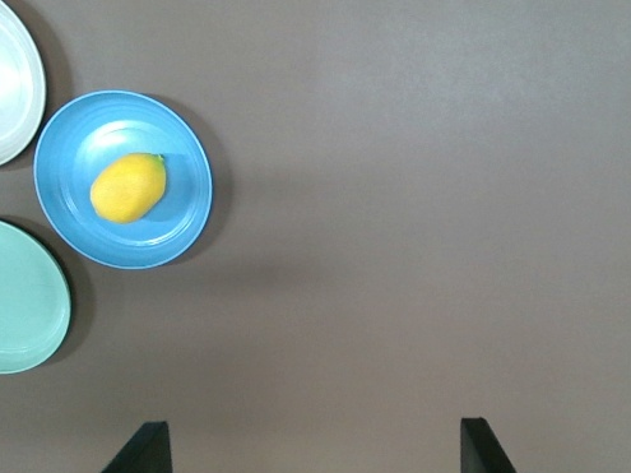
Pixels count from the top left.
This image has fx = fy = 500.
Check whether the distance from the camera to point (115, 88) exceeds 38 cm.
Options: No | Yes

Yes

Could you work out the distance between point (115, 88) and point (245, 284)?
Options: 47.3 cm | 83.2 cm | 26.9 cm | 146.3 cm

26.9 cm

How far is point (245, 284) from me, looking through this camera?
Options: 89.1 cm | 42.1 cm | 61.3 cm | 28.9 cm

61.3 cm

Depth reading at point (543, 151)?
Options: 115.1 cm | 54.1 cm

54.1 cm

